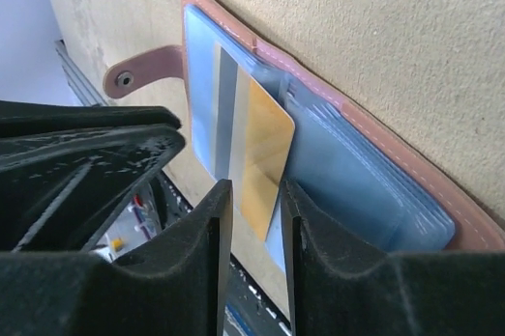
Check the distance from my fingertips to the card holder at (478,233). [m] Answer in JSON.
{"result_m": 0.080}

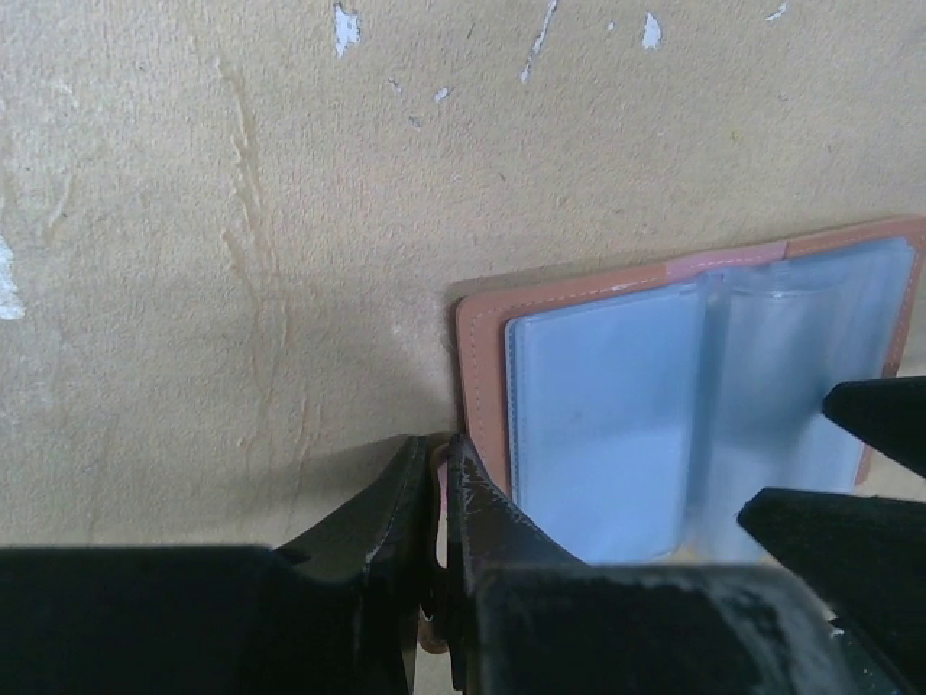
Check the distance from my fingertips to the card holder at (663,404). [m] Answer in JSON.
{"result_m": 0.068}

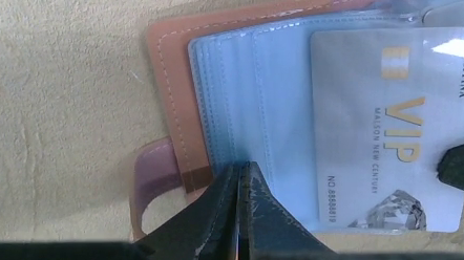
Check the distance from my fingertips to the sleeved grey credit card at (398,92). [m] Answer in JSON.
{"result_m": 0.061}

